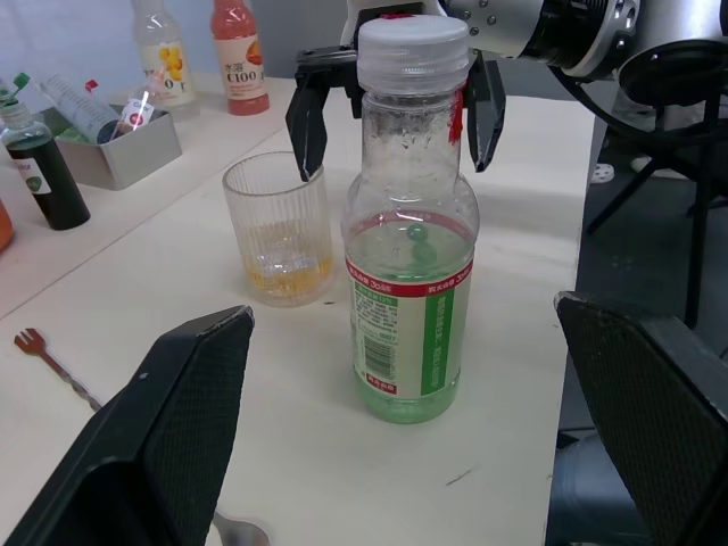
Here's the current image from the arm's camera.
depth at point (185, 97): 0.635 m
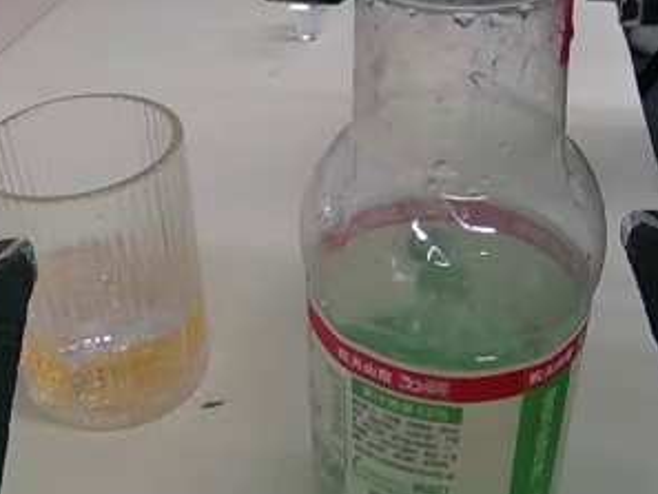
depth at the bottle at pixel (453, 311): 0.171 m
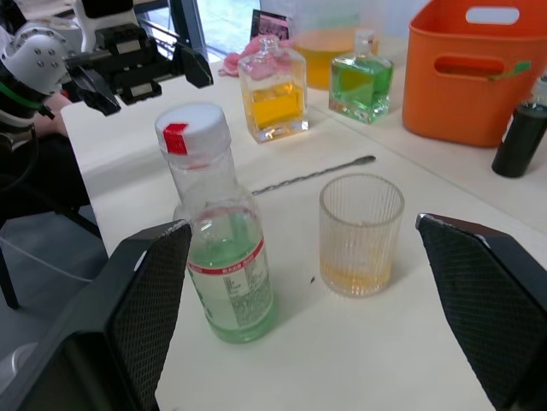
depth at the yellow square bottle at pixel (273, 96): 0.493 m
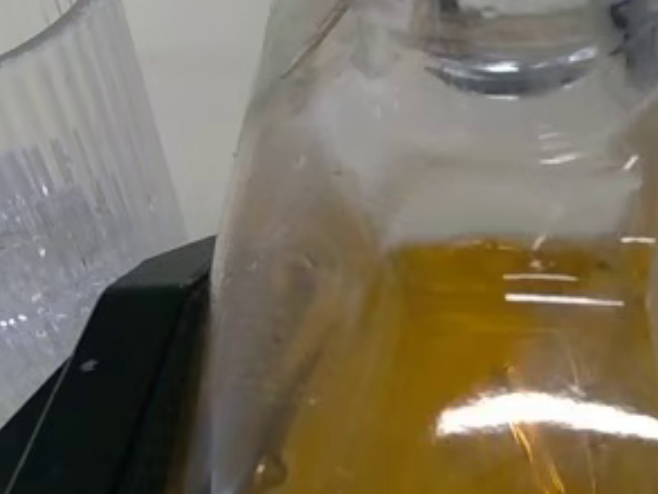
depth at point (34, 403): 0.068 m
